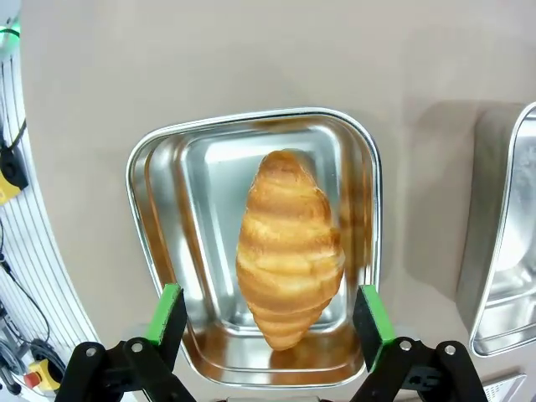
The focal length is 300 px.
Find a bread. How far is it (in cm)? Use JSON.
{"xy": [289, 246], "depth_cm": 16.5}
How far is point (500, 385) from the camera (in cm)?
25.3
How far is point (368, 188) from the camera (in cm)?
14.3
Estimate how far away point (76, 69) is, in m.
0.185
